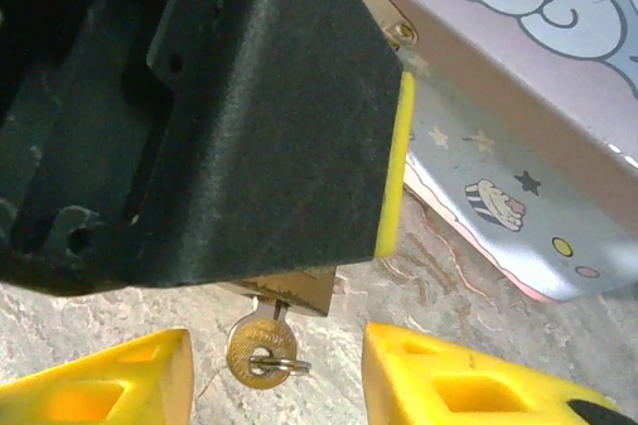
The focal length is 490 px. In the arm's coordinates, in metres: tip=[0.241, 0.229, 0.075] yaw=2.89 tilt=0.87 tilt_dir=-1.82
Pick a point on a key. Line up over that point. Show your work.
Key: at (261, 351)
Going straight down, the gripper lands at: (278, 350)
Gap right in the picture ~ -0.003 m
Gap up in the picture ~ 0.000 m
Picture right, in the arm's axes = (cos(yaw), sin(yaw)) = (cos(2.89), sin(2.89)) = (-0.969, 0.249)
Picture up, in the arm's axes = (-sin(yaw), cos(yaw)) = (-0.249, -0.969)
Move = gap right * picture right + gap up * picture up = -0.003 * (-0.969, 0.249) + 0.000 * (-0.249, -0.969) = (0.003, -0.001) m
New position = tip + move = (0.241, 0.229) + (0.003, -0.001) = (0.244, 0.228) m
Distance to move = sqrt(0.003**2 + (-0.001)**2) = 0.003 m
Lined up before the move (within 0.02 m)? 0.003 < 0.02, so yes
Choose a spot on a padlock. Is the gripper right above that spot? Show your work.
Padlock: at (291, 293)
Going straight down, the gripper lands at: (278, 350)
Gap right in the picture ~ 0.002 m
Gap up in the picture ~ 0.011 m
Picture right, in the arm's axes = (cos(yaw), sin(yaw)) = (cos(2.89), sin(2.89)) = (-0.969, 0.249)
Picture up, in the arm's axes = (-sin(yaw), cos(yaw)) = (-0.249, -0.969)
Move = gap right * picture right + gap up * picture up = 0.002 * (-0.969, 0.249) + 0.011 * (-0.249, -0.969) = (-0.005, -0.010) m
New position = tip + move = (0.241, 0.229) + (-0.005, -0.010) = (0.236, 0.219) m
Distance to move = sqrt((-0.005)**2 + (-0.010)**2) = 0.011 m
Lined up (within 0.02 m)? 0.011 < 0.02, so yes
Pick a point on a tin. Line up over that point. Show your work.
Tin: at (522, 114)
Going straight down, the gripper lands at: (278, 350)
Gap right in the picture ~ 0.051 m
Gap up in the picture ~ 0.044 m
Picture right, in the arm's axes = (cos(yaw), sin(yaw)) = (cos(2.89), sin(2.89)) = (-0.969, 0.249)
Picture up, in the arm's axes = (-sin(yaw), cos(yaw)) = (-0.249, -0.969)
Move = gap right * picture right + gap up * picture up = 0.051 * (-0.969, 0.249) + 0.044 * (-0.249, -0.969) = (-0.060, -0.030) m
New position = tip + move = (0.241, 0.229) + (-0.060, -0.030) = (0.181, 0.199) m
Distance to move = sqrt((-0.060)**2 + (-0.030)**2) = 0.067 m
Lined up before the move (within 0.02 m)? 0.067 >= 0.02, so no
